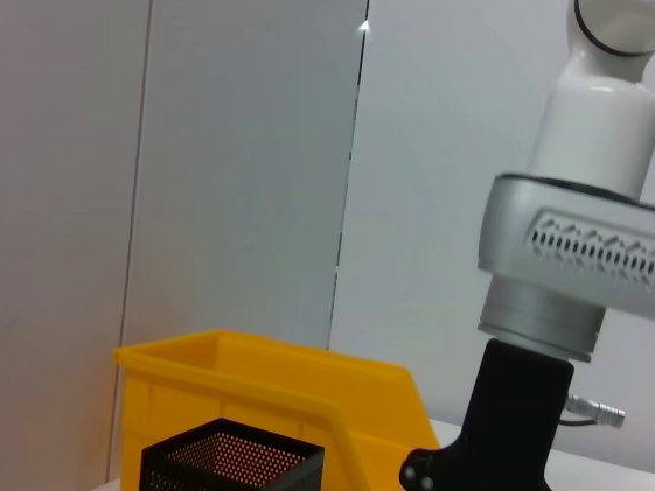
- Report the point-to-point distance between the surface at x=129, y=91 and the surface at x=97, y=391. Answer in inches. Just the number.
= 9.2
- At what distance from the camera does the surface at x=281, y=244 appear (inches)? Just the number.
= 30.9
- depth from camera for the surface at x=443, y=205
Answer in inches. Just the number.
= 34.5
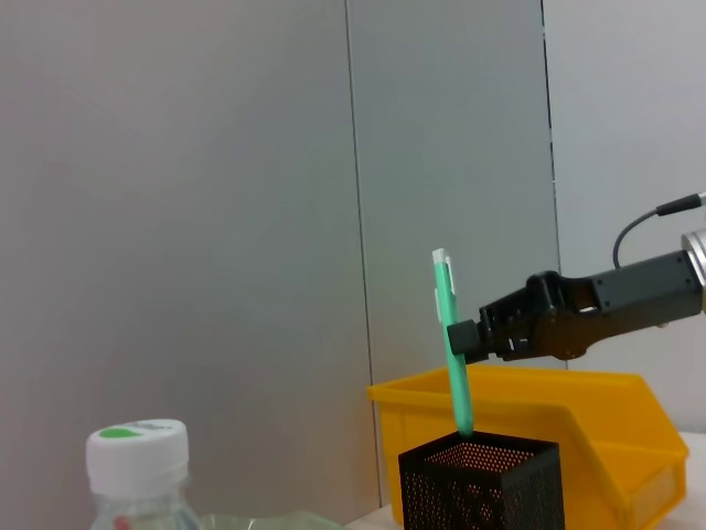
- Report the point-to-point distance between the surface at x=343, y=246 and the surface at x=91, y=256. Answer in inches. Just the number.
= 9.4
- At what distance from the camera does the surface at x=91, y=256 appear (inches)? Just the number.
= 17.4
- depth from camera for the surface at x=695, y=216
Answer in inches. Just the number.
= 32.3
